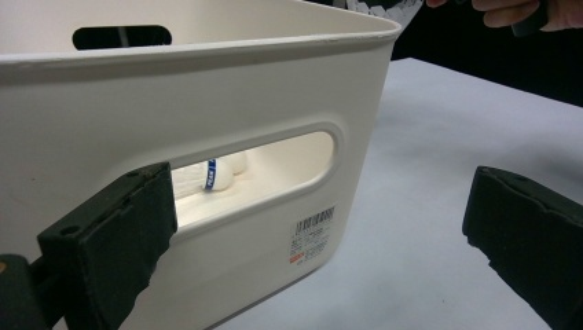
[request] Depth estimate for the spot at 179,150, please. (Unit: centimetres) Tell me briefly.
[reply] Around 9.0 centimetres.
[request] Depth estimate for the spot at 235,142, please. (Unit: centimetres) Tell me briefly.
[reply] Around 10.0 centimetres.
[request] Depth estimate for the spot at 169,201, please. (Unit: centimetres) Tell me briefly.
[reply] Around 7.9 centimetres.
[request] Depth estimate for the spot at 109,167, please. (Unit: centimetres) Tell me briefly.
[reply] Around 8.1 centimetres.
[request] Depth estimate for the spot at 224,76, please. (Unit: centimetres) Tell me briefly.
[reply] Around 8.5 centimetres.
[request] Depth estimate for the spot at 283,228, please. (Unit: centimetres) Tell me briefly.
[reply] Around 14.1 centimetres.
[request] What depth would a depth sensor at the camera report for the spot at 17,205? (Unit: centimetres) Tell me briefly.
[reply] Looks like 7.3 centimetres.
